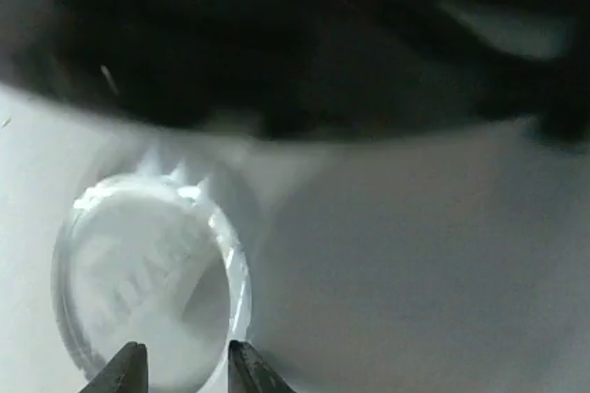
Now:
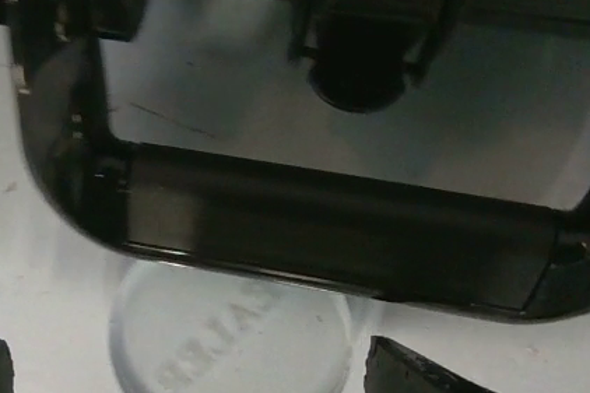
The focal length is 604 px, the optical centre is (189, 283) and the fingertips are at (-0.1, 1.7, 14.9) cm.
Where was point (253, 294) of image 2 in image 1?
[163, 253]
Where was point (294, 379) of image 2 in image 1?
[184, 346]
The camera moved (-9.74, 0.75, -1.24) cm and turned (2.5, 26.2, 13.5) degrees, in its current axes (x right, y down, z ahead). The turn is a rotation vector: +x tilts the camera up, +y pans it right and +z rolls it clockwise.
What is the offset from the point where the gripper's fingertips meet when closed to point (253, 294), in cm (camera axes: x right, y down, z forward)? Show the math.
Same point in image 1: (163, 253)
Lens distortion: small
Corrected for the turn = (163, 253) rotated by (-2.5, -26.2, -13.5) degrees = (-142, 321)
Parallax in x = -142 - 253 = -395 px
Pixels from centre = -142 - 189 = -331 px
Depth = (focal length * move right - pixels from centre * move ahead) / parallax = (604 * (-9.74) - (-331) * (-1.24)) / (-395) = (-5882.96 - 410.44) / (-395) = -6293.4 / (-395) = 15.9 cm
Right of the camera = (x - centre x) * depth / focal length = (253 - 189) * 15.9 / 604 = 1.7 cm
Down from the camera = (y - centre y) * depth / focal length = (294 - 283) * 15.9 / 604 = 0.3 cm
From the fingertips = (right, down, depth) - fingertips = (1.7, 0.3, 15.9) - (-0.1, 1.7, 14.9) = (1.8, -1.4, 1.0) cm
Is that point where the fingertips would close? no
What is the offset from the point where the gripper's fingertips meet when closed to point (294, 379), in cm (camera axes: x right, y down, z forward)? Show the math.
Same point in image 1: (184, 346)
Lens distortion: small
Corrected for the turn = (184, 346) rotated by (-2.5, -26.2, -13.5) degrees = (-91, 416)
Parallax in x = -91 - 294 = -385 px
Pixels from centre = -91 - 189 = -280 px
Depth = (focal length * move right - pixels from centre * move ahead) / parallax = (604 * (-9.74) - (-280) * (-1.24)) / (-385) = (-5882.96 - 347.2) / (-385) = -6230.16 / (-385) = 16.2 cm
Right of the camera = (x - centre x) * depth / focal length = (294 - 189) * 16.2 / 604 = 2.8 cm
Down from the camera = (y - centre y) * depth / focal length = (379 - 283) * 16.2 / 604 = 2.6 cm
From the fingertips = (right, down, depth) - fingertips = (2.8, 2.6, 16.2) - (-0.1, 1.7, 14.9) = (2.9, 0.9, 1.3) cm
Is that point where the fingertips would close? maybe
